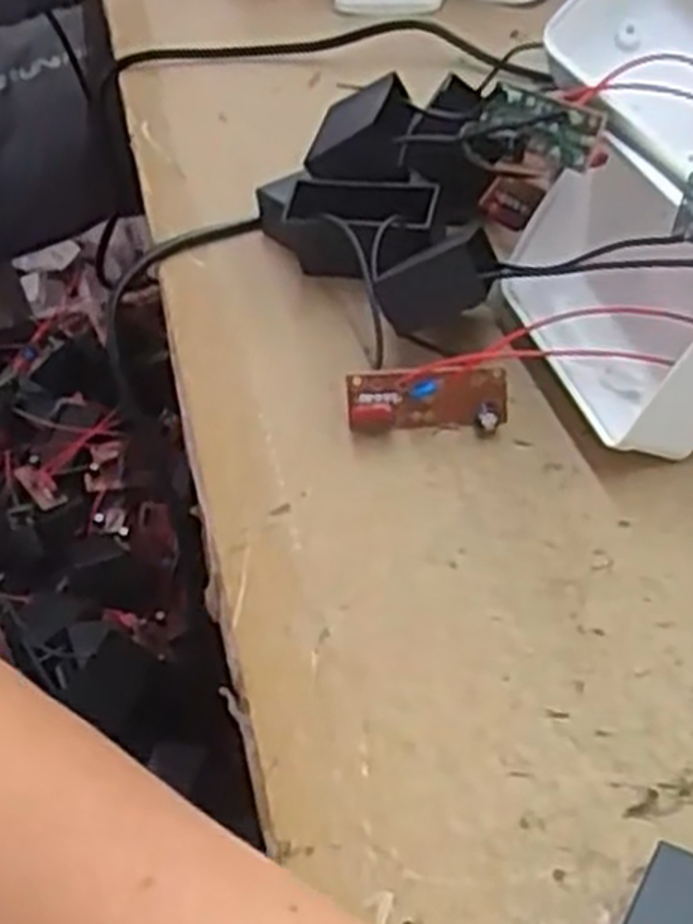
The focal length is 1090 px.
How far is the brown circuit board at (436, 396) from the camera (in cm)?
30.5
